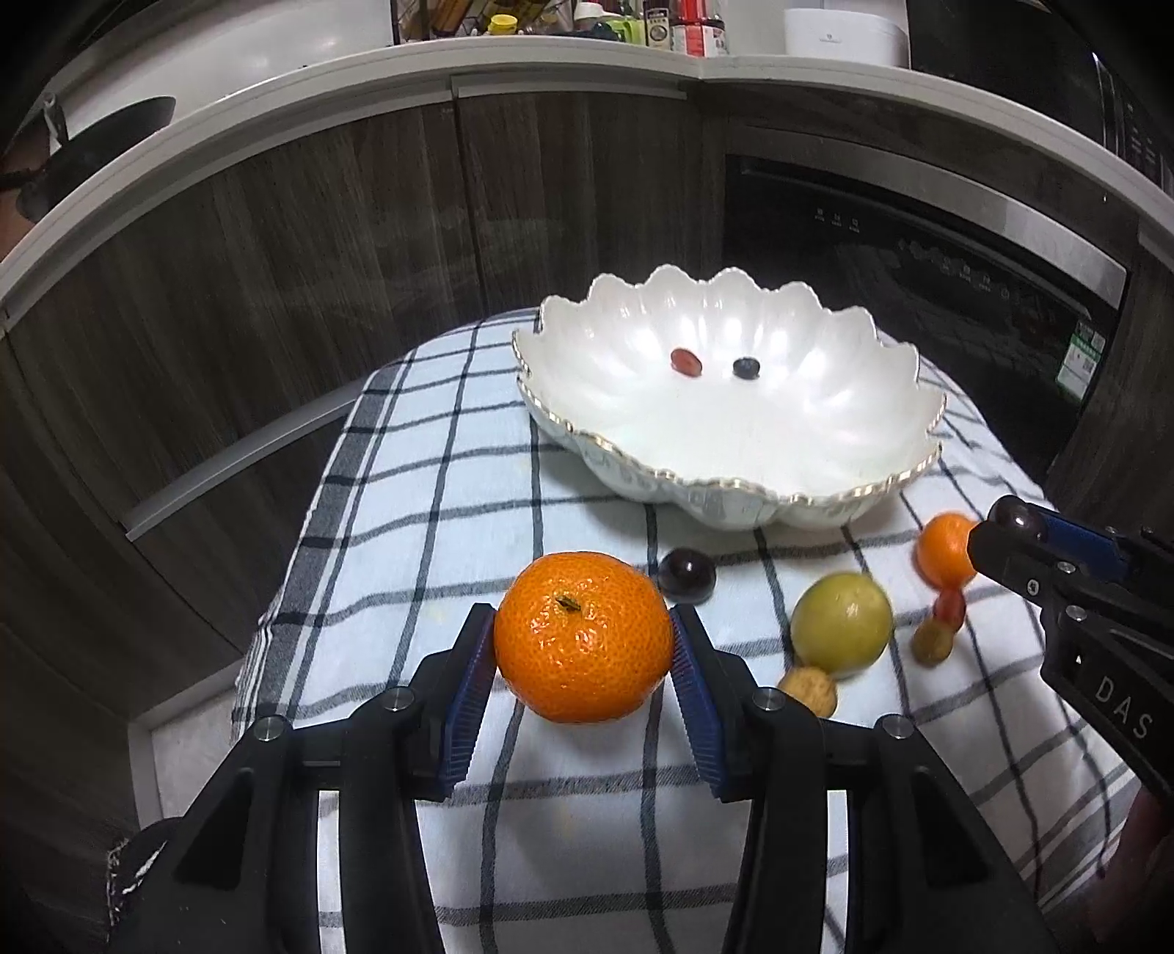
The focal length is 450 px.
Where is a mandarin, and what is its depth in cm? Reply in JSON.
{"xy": [580, 627], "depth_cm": 9.6}
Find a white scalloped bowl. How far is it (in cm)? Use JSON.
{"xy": [813, 442], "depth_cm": 28.0}
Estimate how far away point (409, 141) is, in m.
0.342
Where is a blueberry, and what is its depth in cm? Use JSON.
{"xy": [687, 574], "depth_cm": 20.3}
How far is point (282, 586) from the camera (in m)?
0.218
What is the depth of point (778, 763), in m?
0.057
